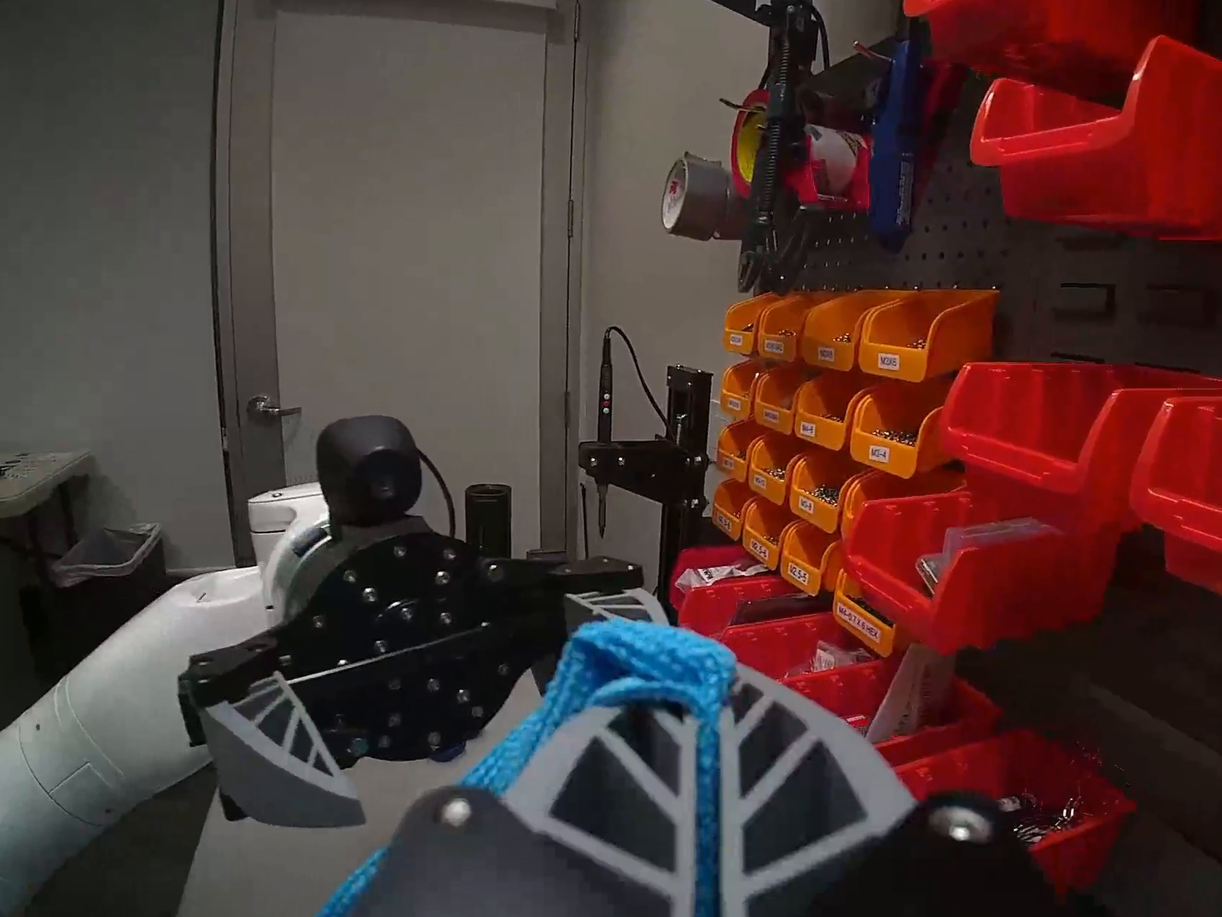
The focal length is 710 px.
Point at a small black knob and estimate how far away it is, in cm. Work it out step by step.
Position in the image: (365, 458)
Edge pixels: (363, 416), (375, 526)
Span in pixels = √((375 − 363)² + (526 − 416)²) = 111 px
Real span ≈ 3.9 cm
Depth = focal length × real span ÷ span in pixels = 710 × 3.9 ÷ 111 = 24.9 cm
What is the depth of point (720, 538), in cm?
89.5
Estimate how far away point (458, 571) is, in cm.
24.2
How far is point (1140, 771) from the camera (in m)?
0.439
